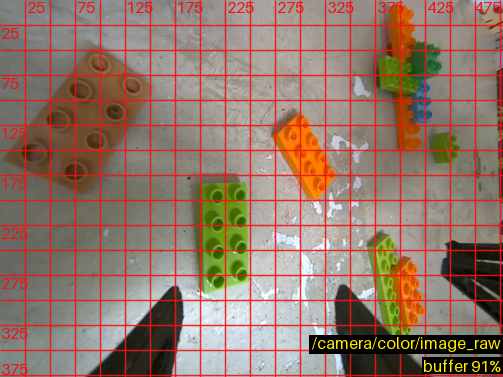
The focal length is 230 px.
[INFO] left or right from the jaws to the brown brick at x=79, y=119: left
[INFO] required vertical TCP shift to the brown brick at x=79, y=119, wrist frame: up: 5.9 cm
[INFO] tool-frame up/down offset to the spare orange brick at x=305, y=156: up: 1.5 cm
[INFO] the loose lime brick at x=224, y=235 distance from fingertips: 5.8 cm
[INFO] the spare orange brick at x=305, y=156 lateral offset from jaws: right: 3.6 cm
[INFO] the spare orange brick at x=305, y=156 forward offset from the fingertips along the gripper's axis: 10.5 cm
